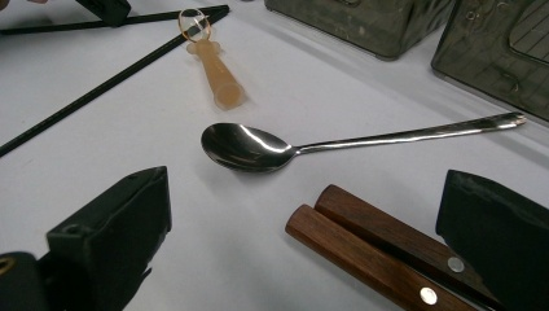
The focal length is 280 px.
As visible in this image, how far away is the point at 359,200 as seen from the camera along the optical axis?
0.130 metres

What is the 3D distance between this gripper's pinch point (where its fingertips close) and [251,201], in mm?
44

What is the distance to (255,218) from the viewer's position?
0.141 metres

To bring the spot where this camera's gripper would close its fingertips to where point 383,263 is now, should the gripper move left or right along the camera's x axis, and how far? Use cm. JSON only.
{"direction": "right", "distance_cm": 3.5}

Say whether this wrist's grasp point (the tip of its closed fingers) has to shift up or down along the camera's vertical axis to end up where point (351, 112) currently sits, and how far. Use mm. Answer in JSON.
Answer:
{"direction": "up", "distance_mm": 34}

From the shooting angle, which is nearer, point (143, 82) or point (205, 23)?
point (143, 82)

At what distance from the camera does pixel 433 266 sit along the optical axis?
110 millimetres

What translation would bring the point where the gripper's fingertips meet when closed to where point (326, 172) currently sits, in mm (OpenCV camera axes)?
(20, 3, 41)

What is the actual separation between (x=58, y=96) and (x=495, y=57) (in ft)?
1.005

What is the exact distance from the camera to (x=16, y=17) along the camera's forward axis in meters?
0.328

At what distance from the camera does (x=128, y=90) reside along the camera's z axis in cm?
21.8

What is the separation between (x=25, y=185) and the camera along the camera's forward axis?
0.553 feet

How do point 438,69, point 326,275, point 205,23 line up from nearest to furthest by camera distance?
point 326,275
point 438,69
point 205,23

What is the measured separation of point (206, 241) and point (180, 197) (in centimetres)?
3.1

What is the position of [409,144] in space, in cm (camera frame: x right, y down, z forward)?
(7.7, -0.6, 15.9)

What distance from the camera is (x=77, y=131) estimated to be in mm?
195

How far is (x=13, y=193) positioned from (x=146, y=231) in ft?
0.520

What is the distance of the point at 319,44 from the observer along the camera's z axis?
0.230 m

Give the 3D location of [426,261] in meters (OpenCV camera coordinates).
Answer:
(0.060, 0.042, 0.111)

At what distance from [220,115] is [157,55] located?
0.106 m

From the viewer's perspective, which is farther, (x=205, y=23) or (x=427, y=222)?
(x=205, y=23)

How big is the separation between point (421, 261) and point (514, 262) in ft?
0.165

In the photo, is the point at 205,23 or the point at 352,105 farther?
the point at 205,23

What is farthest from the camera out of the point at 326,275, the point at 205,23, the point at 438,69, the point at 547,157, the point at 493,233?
the point at 205,23

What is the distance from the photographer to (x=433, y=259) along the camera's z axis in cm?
11.1

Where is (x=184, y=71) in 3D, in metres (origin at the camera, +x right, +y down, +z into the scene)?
(-0.072, -0.067, 0.225)

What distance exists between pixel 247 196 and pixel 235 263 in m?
0.035
